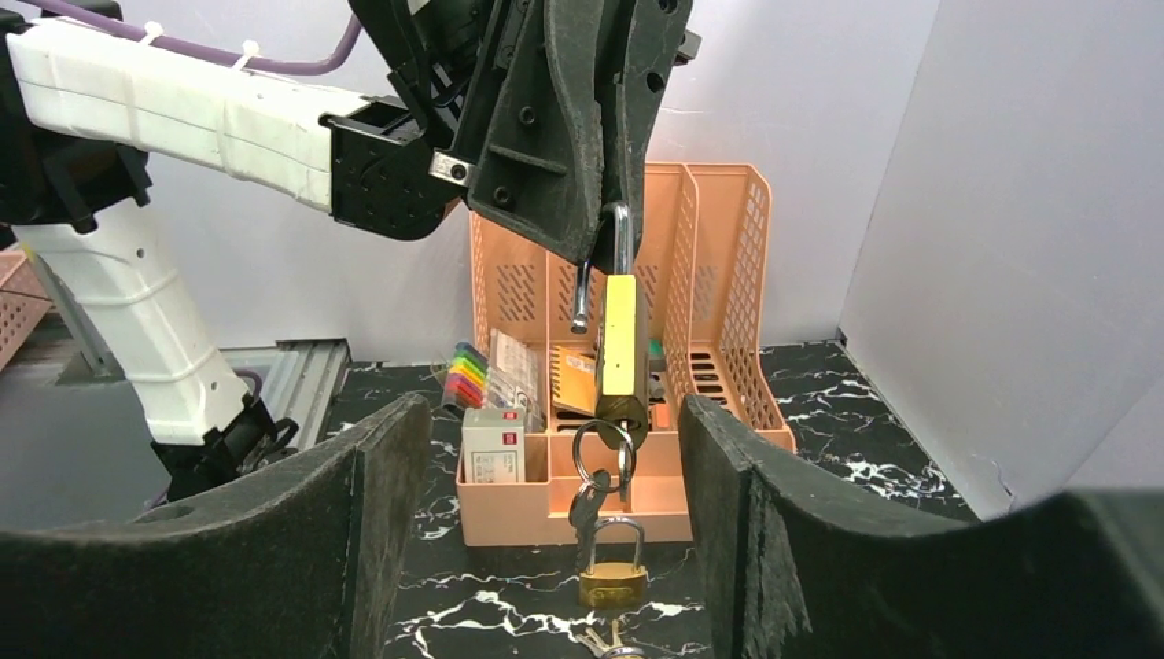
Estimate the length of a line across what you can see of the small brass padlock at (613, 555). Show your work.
True size ~ 8.1 cm
Edges: (613, 518), (613, 607)
Size in the image = 607 - 518 = 89 px
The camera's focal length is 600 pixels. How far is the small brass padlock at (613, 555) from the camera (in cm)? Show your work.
Depth = focal length * true size / size in the image = 600 * 8.1 / 89 = 54.6 cm
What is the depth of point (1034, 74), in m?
0.572
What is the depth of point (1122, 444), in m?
0.503
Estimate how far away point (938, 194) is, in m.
0.703
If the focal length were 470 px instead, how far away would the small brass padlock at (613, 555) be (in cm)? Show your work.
Depth = focal length * true size / size in the image = 470 * 8.1 / 89 = 42.8 cm
